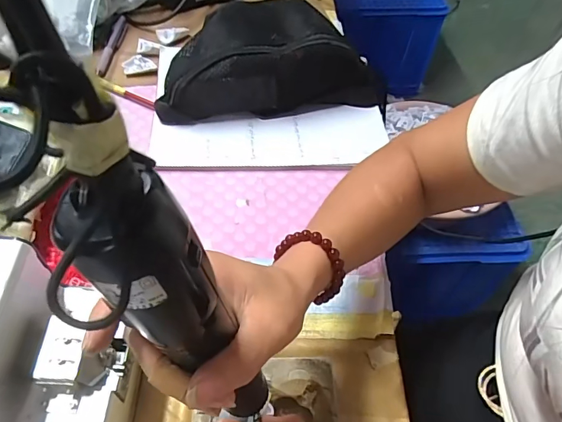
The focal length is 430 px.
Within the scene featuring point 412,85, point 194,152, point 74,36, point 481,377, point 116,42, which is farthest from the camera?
point 412,85

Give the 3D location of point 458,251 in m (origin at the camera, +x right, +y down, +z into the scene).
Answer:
(0.376, 0.090, 0.940)

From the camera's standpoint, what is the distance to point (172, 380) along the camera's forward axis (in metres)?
0.193

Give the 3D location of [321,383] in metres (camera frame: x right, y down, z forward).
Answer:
(0.033, 0.143, 0.350)

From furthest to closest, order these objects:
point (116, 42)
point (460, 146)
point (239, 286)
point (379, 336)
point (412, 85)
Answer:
point (412, 85) > point (116, 42) > point (379, 336) > point (460, 146) > point (239, 286)

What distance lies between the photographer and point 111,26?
708 mm

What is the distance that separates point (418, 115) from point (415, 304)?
456 millimetres

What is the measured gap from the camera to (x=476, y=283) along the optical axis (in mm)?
1056

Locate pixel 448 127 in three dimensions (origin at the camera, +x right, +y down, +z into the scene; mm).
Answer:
(125, -61, 338)

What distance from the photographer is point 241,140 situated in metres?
0.554

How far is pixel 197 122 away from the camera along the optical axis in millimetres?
565

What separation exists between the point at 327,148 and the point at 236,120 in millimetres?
126

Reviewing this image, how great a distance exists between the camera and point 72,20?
62.9 cm

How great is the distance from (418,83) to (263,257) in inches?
67.73

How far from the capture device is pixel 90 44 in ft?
1.967

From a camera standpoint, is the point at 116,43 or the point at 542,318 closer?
the point at 542,318

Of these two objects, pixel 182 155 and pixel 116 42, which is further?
pixel 116 42

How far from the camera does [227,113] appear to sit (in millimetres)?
568

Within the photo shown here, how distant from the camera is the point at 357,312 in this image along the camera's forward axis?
16.41 inches

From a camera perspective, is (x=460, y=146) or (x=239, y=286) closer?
(x=239, y=286)

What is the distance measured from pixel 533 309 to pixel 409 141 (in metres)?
0.166

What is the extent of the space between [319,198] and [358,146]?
94 mm

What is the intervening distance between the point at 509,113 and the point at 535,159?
33 millimetres
